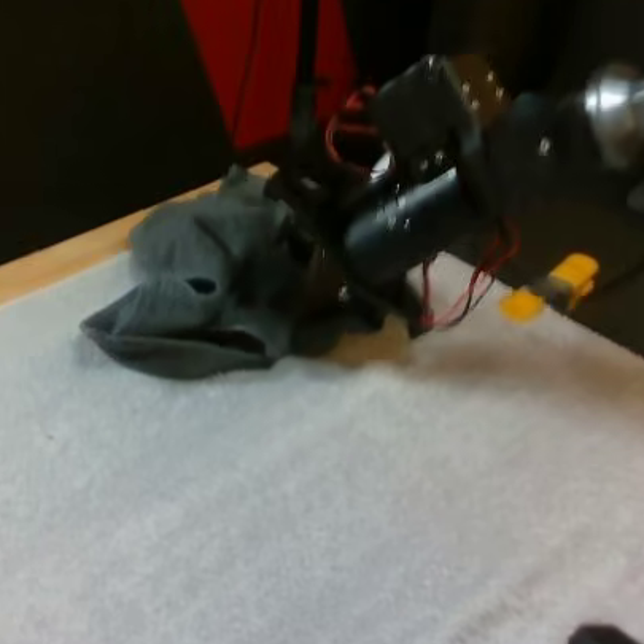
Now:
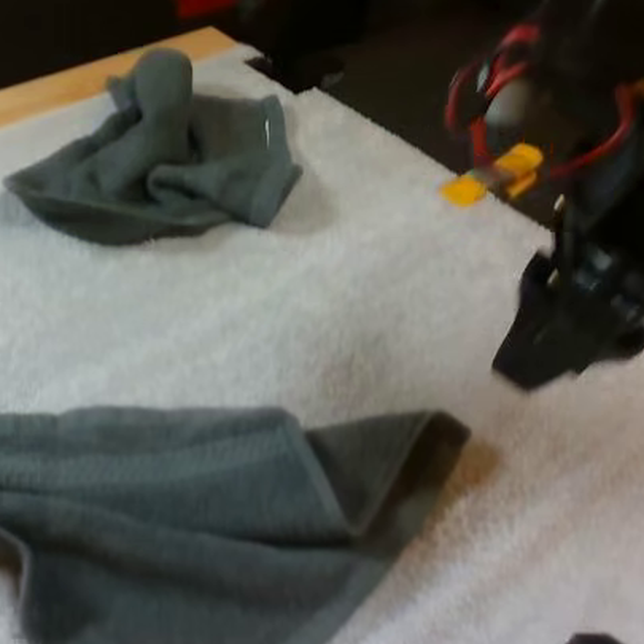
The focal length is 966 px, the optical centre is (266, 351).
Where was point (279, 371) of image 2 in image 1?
[349, 499]
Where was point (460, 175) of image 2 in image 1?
[516, 289]
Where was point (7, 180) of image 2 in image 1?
[82, 323]
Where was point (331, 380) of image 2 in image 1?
[401, 507]
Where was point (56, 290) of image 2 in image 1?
[131, 428]
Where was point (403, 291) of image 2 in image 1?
[468, 412]
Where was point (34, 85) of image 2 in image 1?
[104, 230]
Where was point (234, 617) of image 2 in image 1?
out of view
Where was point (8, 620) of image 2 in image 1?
out of view
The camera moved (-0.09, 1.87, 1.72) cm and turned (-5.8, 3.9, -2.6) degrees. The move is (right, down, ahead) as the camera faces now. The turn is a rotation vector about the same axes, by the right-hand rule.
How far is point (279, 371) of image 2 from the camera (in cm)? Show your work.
Match in image 1: (349, 499)
Lens distortion: small
Without the rotation = (349, 499) rotated by (5.8, -3.9, 2.6) degrees = (278, 402)
Shift in y = 402 - 371 = 31 px
Pixels from centre = 402 - 351 = 51 px
Depth = (focal length * move down - pixels from centre * move ahead) / shift = (966 * 1.87 - 51 * 1.72) / 31 = (1806.42 - 87.72) / 31 = 1718.7 / 31 = 55.4 cm
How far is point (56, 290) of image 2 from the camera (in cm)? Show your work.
Match in image 1: (131, 428)
Lens distortion: small
Without the rotation = (131, 428) rotated by (5.8, -3.9, 2.6) degrees = (62, 323)
Shift in y = 323 - 290 = 33 px
Pixels from centre = 323 - 351 = -28 px
Depth = (focal length * move down - pixels from centre * move ahead) / shift = (966 * 1.87 - (-28) * 1.72) / 33 = (1806.42 - (-48.16)) / 33 = 1854.58 / 33 = 56.2 cm
